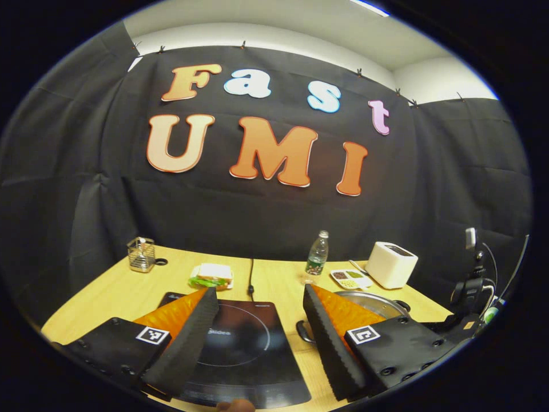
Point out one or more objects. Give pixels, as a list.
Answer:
- cooktop [241, 349]

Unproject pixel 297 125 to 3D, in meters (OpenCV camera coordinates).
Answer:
(0.114, -0.421, 0.763)

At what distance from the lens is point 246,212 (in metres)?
0.756

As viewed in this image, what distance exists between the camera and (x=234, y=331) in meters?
0.248

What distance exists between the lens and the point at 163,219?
0.695 meters

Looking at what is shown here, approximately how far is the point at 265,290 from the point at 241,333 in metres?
0.239

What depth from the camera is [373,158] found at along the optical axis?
86.4 centimetres

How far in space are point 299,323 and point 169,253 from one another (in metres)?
0.522

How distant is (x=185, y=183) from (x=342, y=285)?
2.452 ft

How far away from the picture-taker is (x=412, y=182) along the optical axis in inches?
37.53

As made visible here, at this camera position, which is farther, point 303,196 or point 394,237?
point 394,237

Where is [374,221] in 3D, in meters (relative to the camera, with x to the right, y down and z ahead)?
(0.558, 0.097, 0.909)

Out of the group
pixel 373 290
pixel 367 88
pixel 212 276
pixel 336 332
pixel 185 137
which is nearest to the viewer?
pixel 336 332

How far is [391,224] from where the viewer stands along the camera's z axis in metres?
0.943

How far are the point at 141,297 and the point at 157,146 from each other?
2.265 ft

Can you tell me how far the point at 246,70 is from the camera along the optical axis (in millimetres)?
689

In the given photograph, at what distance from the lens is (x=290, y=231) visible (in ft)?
2.658

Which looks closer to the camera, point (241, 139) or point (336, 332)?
point (336, 332)
